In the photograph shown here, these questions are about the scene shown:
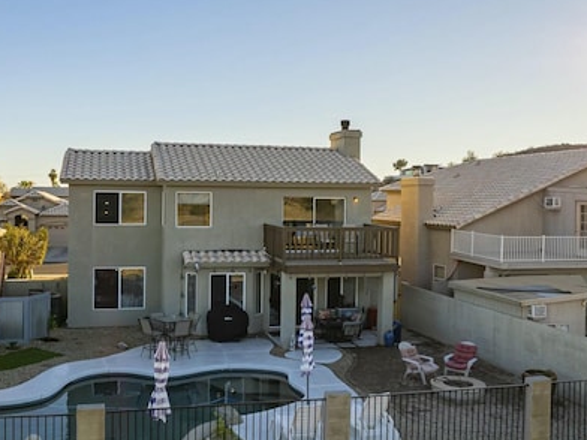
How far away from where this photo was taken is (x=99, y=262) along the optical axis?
20.6 m

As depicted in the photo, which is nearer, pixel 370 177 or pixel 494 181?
pixel 370 177

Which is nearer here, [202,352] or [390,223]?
[202,352]

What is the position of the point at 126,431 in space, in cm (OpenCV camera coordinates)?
(-359, 454, 1174)

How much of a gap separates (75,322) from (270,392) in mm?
9303

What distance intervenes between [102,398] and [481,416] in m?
9.32

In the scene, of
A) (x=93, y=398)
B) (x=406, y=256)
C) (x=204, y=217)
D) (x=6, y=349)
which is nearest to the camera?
(x=93, y=398)

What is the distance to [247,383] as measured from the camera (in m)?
15.8

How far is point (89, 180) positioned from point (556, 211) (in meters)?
19.2

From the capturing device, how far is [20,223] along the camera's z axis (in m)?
45.3

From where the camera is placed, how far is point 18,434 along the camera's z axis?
38.4 ft

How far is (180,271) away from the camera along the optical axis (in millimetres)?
20160

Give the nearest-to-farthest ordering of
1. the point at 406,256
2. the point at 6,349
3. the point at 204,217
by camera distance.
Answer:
the point at 6,349 < the point at 204,217 < the point at 406,256

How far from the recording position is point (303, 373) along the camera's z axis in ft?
48.1

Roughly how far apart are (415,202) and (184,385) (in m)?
14.1

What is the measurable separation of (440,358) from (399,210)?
39.7 ft

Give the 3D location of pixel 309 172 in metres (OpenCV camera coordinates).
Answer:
(0.61, -1.90, 21.97)

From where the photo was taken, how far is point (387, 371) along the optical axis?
654 inches

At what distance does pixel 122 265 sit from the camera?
68.2ft

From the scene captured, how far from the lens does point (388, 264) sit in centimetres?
1950

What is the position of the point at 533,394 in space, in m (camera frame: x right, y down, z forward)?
(4.50, 3.27, 10.98)

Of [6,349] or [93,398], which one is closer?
[93,398]

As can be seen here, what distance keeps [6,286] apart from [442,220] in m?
18.5
